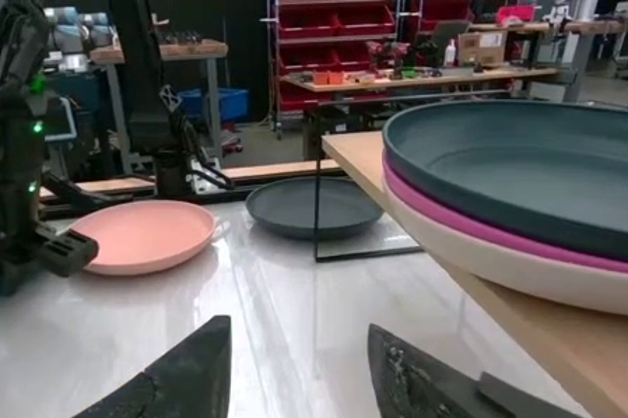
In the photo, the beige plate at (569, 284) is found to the right of the gripper.
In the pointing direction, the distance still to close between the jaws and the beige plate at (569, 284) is 1.8 in.
